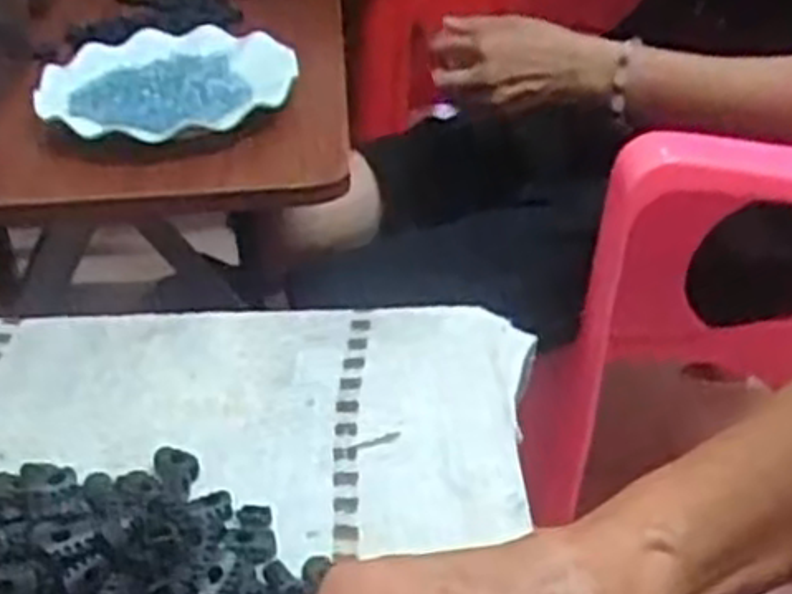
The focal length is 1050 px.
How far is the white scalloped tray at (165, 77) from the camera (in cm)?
76.2
